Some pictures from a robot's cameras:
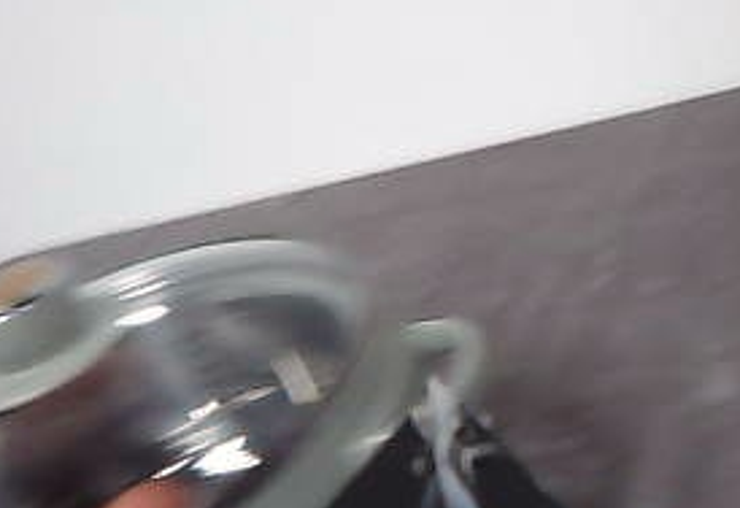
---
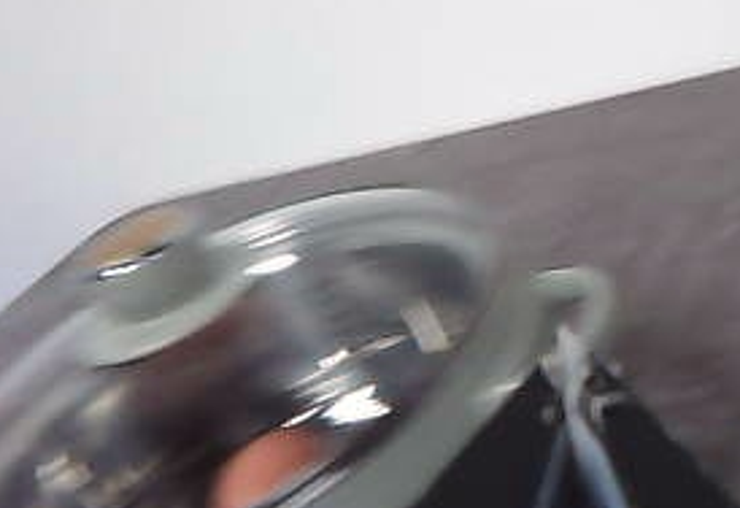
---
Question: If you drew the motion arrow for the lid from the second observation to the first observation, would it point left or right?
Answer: left

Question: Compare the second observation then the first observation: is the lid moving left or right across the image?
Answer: left

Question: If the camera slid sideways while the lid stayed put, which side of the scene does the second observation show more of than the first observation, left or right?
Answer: left

